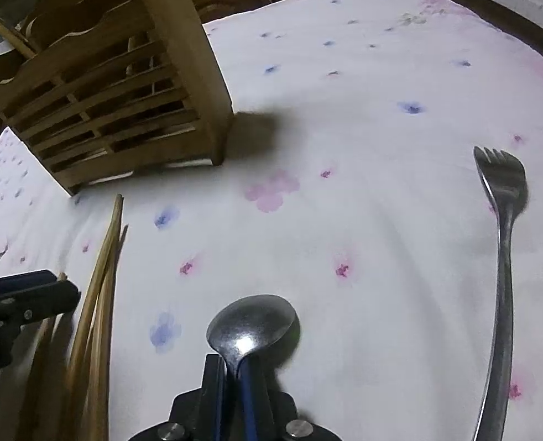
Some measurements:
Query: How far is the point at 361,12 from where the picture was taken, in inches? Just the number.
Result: 14.2
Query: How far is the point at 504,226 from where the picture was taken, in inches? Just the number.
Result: 5.2
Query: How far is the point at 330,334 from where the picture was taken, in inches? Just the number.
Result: 4.9
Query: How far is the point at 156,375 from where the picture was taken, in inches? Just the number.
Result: 5.0
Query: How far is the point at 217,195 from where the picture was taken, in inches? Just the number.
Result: 7.6
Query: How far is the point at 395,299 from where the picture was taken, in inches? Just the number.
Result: 5.0
